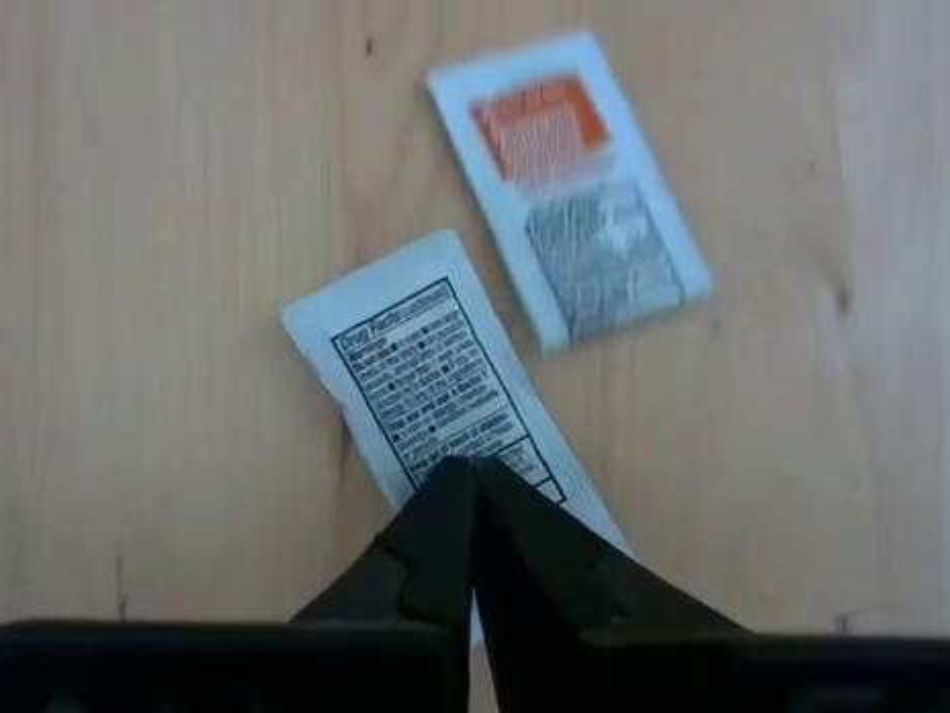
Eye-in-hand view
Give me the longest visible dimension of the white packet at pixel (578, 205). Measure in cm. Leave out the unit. 5.0
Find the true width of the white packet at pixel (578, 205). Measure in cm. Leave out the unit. 3.1
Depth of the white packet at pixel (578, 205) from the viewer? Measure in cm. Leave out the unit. 11.0
